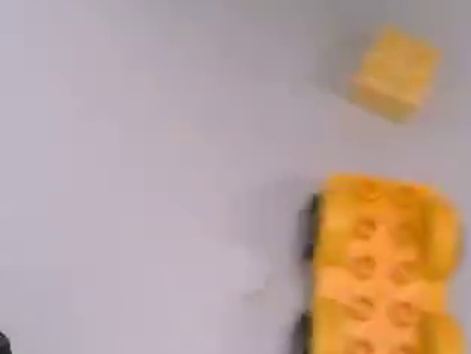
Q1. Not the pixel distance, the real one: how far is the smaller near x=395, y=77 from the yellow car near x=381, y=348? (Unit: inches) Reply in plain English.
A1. Somewhere around 4.9 in.

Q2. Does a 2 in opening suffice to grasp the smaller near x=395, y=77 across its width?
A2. yes

